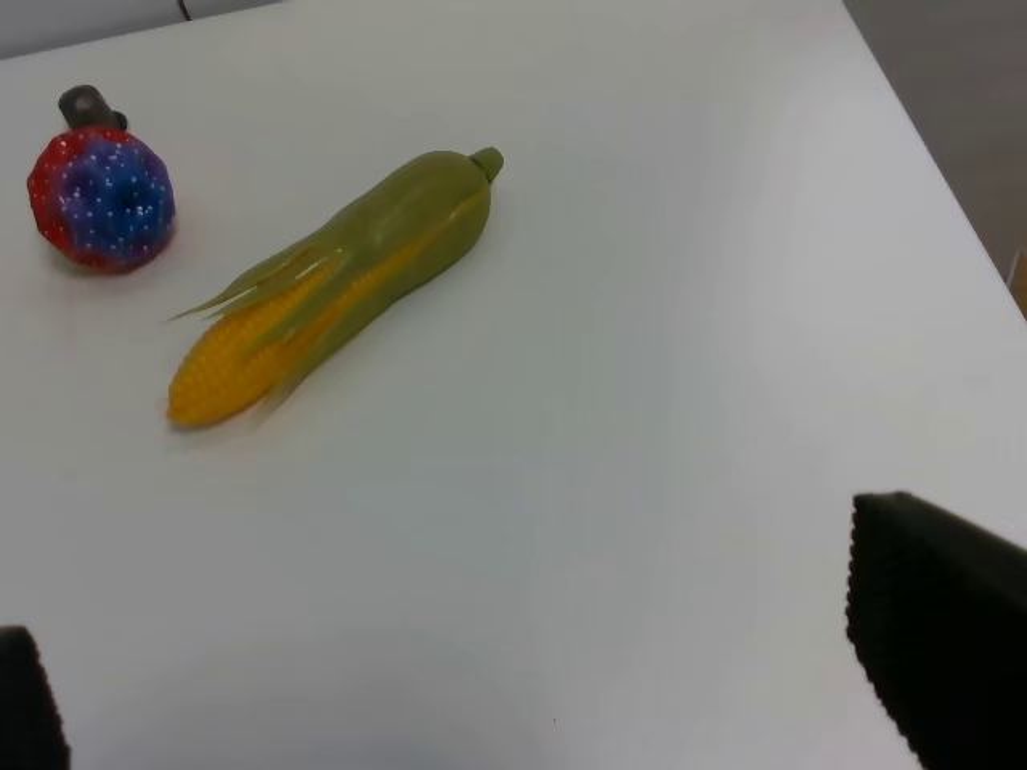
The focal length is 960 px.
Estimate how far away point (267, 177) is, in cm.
51.9
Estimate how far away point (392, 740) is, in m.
0.329
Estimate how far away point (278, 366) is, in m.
0.415
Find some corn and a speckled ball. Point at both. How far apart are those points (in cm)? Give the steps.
Corn: pixel (329, 281), depth ~ 41.8 cm
Speckled ball: pixel (101, 199), depth ~ 44.4 cm
Offset across the image ~ 11.5 cm
Depth offset = 44.4 - 41.8 = 2.6 cm
Total distance = sqrt(offset across the image**2 + depth offset**2) = sqrt(11.5**2 + 2.6**2) = 11.8 cm
